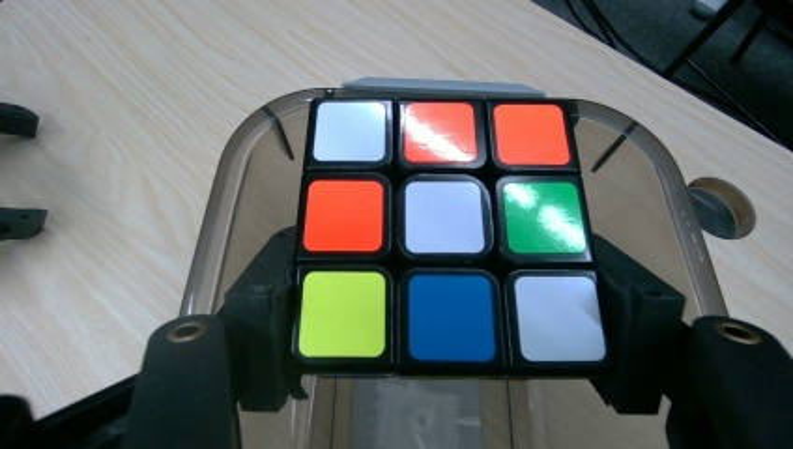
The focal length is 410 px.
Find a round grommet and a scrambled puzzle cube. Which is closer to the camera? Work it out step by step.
Round grommet: at (717, 206), depth ≈ 30.7 cm
Scrambled puzzle cube: at (447, 231), depth ≈ 8.0 cm
Comparison: 8.0 < 30.7
Closer: scrambled puzzle cube
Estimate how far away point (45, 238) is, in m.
0.26
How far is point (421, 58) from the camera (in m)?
0.34
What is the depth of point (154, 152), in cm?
29.3
